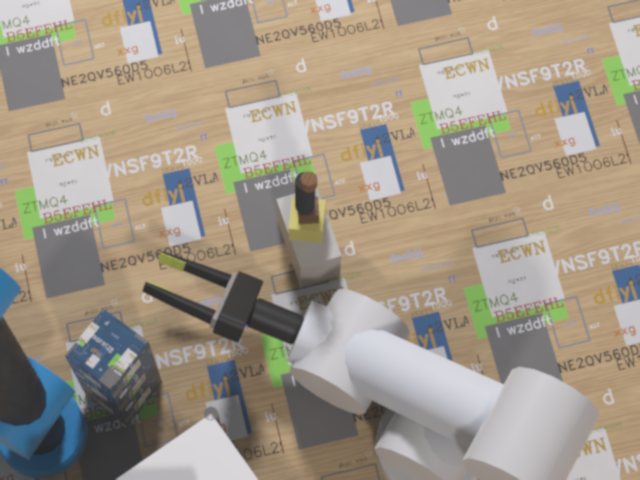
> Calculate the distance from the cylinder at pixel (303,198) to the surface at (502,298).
0.35 metres
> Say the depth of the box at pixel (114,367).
1.95 metres
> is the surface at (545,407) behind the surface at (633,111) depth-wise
no
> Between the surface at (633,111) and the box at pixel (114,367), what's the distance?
0.82 metres
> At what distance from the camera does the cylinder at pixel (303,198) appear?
2.00 metres
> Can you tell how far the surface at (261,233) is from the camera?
2.22 metres
